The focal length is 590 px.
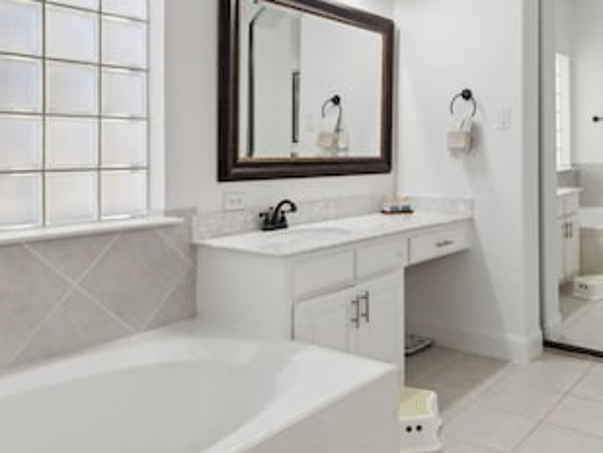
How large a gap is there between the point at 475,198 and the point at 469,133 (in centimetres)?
37

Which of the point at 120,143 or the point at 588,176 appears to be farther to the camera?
the point at 588,176

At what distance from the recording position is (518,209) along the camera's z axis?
120 inches

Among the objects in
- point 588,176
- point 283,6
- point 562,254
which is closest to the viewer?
point 283,6

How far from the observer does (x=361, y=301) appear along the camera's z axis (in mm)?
2565

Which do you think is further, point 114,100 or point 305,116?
point 305,116

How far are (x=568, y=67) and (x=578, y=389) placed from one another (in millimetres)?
3573

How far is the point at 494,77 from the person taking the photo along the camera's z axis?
3.04 meters

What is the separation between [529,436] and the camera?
2354mm

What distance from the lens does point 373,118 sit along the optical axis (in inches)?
132

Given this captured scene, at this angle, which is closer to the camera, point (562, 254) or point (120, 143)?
point (120, 143)

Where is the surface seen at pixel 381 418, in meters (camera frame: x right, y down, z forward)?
(0.25, 0.57, 1.84)

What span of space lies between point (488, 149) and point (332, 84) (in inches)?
36.7

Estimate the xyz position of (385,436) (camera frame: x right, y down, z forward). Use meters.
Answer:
(0.27, 0.63, 1.86)

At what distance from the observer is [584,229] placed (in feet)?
14.9

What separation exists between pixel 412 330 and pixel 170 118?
202 cm

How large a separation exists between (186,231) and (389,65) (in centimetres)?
164

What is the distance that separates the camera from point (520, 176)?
3011 mm

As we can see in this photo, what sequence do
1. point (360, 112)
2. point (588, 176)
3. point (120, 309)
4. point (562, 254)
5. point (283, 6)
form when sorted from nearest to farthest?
1. point (120, 309)
2. point (283, 6)
3. point (360, 112)
4. point (562, 254)
5. point (588, 176)

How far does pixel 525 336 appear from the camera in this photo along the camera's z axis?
3.13 m

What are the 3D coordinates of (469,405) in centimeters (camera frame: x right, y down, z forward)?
(77, 80, 267)

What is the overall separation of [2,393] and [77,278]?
432mm

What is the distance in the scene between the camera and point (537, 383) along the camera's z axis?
285 cm
